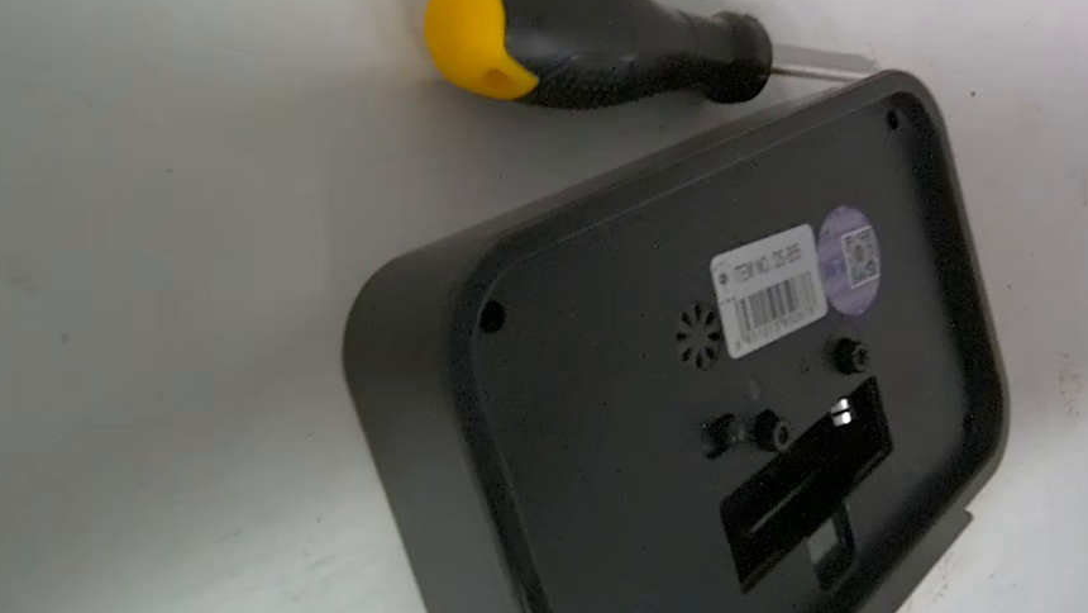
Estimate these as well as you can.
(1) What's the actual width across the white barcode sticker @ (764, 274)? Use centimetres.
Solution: 1.9
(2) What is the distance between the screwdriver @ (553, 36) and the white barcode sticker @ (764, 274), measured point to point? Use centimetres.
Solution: 6.1
